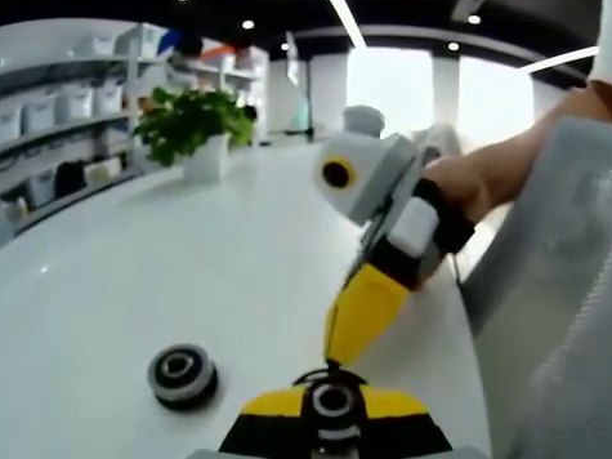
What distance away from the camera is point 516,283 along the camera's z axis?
16.8cm

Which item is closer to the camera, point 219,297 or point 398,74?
point 219,297

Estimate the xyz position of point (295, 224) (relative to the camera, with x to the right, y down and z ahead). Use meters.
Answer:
(-0.014, -0.006, 0.382)

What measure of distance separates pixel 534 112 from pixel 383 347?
5.795 meters

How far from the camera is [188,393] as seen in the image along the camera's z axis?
11.4 centimetres

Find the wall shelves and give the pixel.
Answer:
[36,151]

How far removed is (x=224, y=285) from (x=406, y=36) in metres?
5.484

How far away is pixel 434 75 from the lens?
4.022 m

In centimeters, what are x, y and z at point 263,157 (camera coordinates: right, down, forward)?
(-19.3, -32.4, 120.4)

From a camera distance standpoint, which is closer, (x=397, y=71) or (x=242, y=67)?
(x=242, y=67)

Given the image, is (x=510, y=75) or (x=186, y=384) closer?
(x=186, y=384)

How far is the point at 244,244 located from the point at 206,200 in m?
0.272

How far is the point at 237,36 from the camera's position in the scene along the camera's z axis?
359.5 cm

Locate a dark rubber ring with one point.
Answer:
(186, 395)

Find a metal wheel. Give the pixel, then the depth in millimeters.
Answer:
(331, 400), 112 millimeters

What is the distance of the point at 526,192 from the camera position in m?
0.176

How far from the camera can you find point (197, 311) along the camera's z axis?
207 millimetres

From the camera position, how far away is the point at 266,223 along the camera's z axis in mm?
391

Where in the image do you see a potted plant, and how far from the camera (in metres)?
(192,128), 0.663 metres

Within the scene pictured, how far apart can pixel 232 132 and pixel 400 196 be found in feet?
2.244

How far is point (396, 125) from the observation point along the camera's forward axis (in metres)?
4.541
